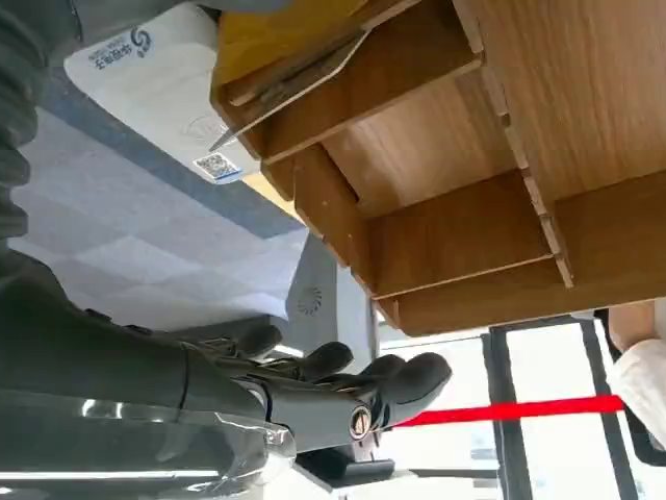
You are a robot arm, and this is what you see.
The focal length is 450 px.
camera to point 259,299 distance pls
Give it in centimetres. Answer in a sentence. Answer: Seen from the camera, point 259,299 lies at a depth of 315.7 centimetres.
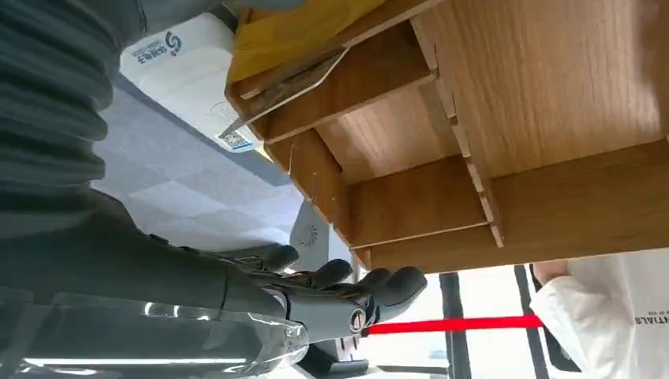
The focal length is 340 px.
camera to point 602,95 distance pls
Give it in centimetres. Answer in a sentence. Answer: Seen from the camera, point 602,95 lies at a depth of 18.3 centimetres.
